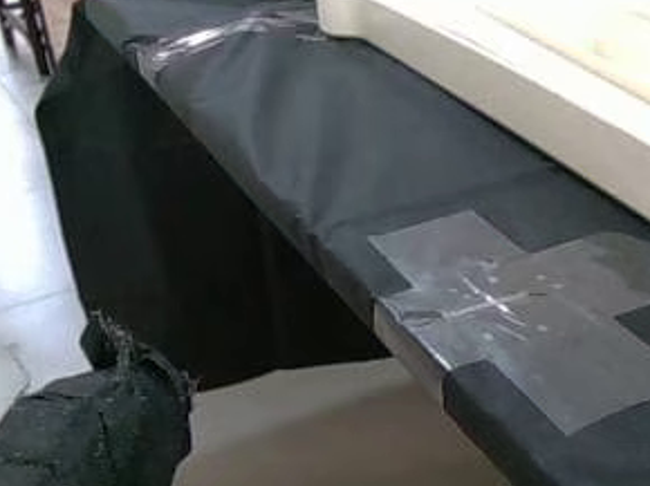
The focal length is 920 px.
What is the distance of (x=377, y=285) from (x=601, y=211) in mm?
122

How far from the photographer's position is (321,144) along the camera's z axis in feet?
1.747

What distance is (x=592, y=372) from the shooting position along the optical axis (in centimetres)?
32.2

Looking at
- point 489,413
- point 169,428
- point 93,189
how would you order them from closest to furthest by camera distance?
point 169,428 < point 489,413 < point 93,189

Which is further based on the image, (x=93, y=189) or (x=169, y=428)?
(x=93, y=189)

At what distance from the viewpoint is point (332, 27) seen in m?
0.718

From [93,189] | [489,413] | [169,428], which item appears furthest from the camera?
[93,189]

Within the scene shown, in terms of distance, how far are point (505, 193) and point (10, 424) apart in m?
0.395

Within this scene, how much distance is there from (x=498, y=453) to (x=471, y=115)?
11.64 inches

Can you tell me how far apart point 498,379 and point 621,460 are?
0.059 m

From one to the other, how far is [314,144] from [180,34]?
10.11 inches

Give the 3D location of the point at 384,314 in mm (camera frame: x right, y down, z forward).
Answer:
(25, 30, 379)

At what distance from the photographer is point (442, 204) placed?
1.487 ft

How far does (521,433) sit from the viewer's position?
0.985ft

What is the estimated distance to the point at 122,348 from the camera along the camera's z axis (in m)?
0.101

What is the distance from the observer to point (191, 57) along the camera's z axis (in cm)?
69.1

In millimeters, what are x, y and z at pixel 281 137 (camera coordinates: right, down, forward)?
(-24, -62, 547)

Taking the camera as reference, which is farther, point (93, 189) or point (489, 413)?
point (93, 189)

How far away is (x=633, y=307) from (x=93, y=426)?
30.9 cm

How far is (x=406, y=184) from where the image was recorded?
18.81 inches

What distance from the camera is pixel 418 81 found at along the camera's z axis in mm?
617

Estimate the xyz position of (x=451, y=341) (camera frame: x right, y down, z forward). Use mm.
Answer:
(50, 39, 349)
